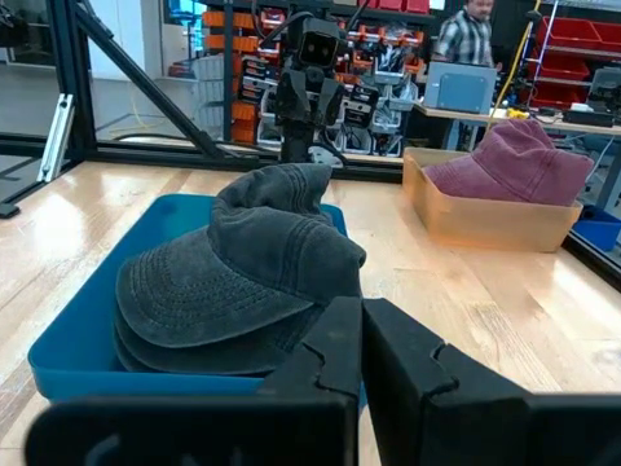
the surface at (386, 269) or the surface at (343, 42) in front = The surface at (386, 269)
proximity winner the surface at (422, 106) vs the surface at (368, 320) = The surface at (368, 320)
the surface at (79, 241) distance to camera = 0.464 metres
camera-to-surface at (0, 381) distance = 0.279 metres
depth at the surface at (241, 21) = 2.582 metres
